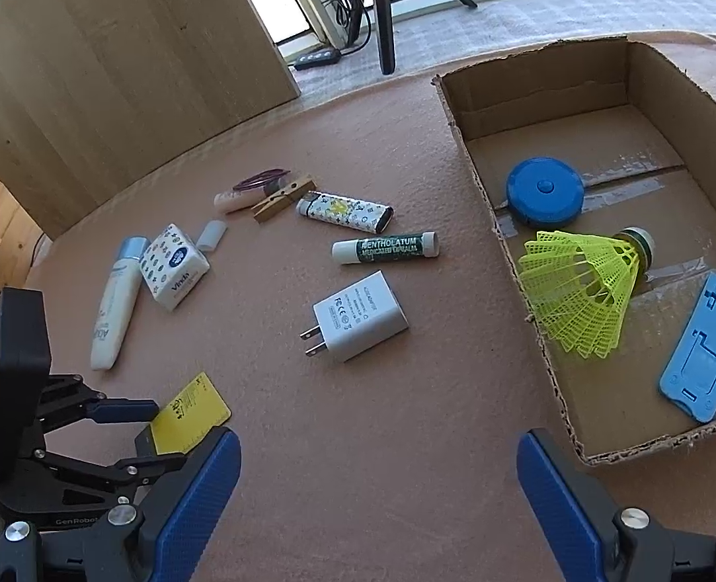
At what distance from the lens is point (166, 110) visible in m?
0.457

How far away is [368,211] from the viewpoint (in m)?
0.286

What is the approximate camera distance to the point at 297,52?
517 millimetres

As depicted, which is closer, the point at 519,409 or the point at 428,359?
the point at 519,409

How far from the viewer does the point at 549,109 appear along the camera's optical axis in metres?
0.267

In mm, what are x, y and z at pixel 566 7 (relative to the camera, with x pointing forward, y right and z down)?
(378, 258, -371)

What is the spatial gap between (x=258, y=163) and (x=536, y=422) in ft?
1.158

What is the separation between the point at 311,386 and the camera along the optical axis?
245mm

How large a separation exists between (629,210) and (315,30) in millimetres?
479

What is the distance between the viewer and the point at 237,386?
0.268m

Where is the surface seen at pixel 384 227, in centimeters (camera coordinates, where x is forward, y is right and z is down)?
(28.3, 1.8, -4.5)

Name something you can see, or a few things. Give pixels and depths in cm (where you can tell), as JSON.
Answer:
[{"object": "yellow shuttlecock", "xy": [580, 287]}, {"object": "cardboard box", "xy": [627, 82], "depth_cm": 23.9}]

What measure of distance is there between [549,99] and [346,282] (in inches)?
8.19

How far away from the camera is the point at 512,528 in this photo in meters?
0.160

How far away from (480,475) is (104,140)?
2.007 feet

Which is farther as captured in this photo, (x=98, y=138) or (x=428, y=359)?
(x=98, y=138)

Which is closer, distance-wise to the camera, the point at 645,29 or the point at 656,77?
the point at 656,77

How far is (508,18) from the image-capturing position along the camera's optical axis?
396mm
